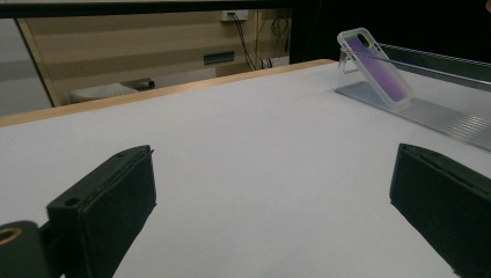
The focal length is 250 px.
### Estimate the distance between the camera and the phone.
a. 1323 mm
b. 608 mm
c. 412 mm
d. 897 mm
c

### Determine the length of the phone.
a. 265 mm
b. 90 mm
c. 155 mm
c

